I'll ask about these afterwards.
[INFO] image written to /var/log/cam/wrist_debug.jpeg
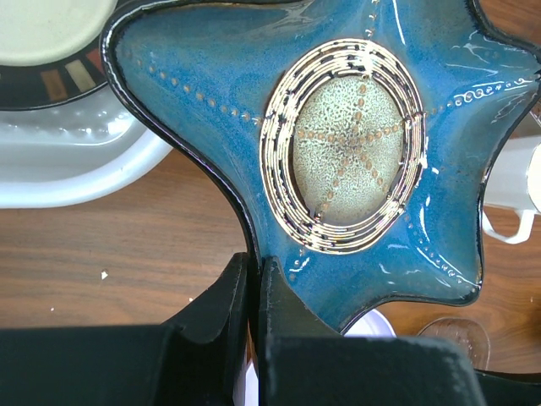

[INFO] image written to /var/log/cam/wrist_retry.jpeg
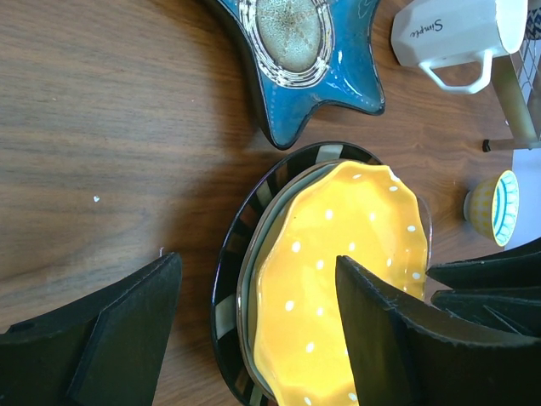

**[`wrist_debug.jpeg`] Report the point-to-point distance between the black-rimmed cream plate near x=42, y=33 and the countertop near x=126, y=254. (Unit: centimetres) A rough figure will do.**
19

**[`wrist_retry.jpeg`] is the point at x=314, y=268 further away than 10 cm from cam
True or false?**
true

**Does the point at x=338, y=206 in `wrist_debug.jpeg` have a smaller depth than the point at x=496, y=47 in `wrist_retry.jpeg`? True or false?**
true

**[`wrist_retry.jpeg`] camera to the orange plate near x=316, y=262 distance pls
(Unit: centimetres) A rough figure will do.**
24

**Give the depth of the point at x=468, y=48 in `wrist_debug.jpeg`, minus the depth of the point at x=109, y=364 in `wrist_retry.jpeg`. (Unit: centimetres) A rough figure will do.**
9

